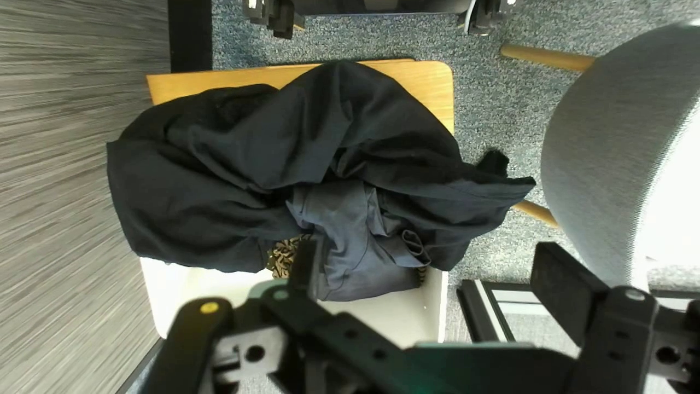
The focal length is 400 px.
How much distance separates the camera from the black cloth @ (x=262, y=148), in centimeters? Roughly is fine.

Approx. 39 centimetres

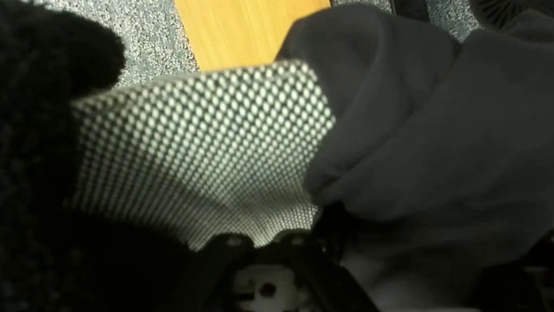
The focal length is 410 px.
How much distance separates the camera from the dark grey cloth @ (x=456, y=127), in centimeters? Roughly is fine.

Approx. 10 centimetres

